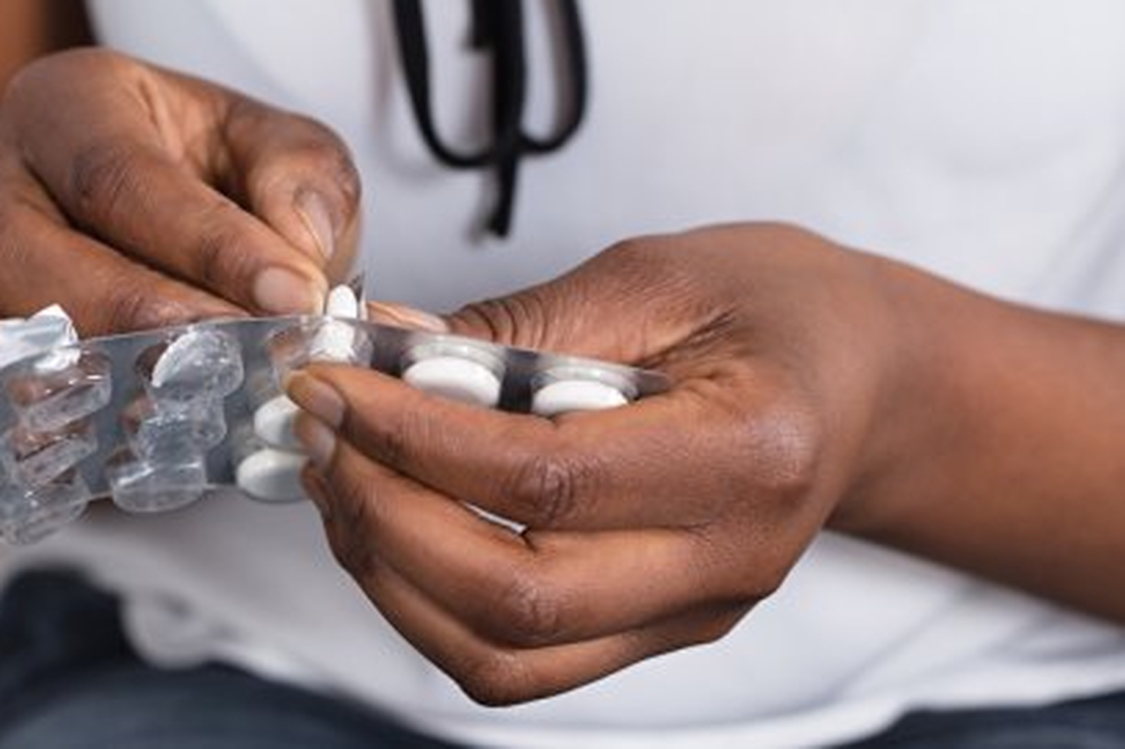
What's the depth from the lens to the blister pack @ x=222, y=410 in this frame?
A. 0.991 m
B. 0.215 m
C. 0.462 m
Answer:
C
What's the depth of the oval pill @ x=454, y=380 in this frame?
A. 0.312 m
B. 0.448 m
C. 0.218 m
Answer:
B
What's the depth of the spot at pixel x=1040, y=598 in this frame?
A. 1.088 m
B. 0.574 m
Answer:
B
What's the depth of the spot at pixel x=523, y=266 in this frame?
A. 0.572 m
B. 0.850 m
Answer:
A
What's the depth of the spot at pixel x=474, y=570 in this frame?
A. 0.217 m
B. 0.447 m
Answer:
B
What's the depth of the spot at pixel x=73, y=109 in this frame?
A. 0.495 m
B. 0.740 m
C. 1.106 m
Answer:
A
